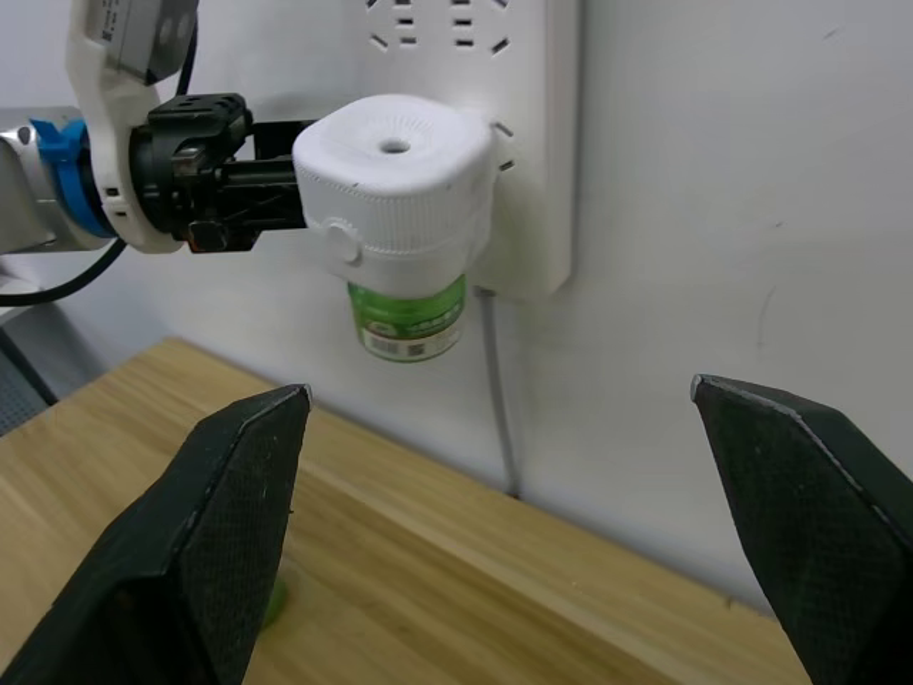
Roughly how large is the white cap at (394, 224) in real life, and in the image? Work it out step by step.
Actual span ≈ 6.9 cm
Edges: (394, 96), (394, 297)
Span in pixels = 297 - 96 = 201 px
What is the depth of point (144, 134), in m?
0.200
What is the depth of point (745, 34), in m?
0.169
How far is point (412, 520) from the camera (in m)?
0.344
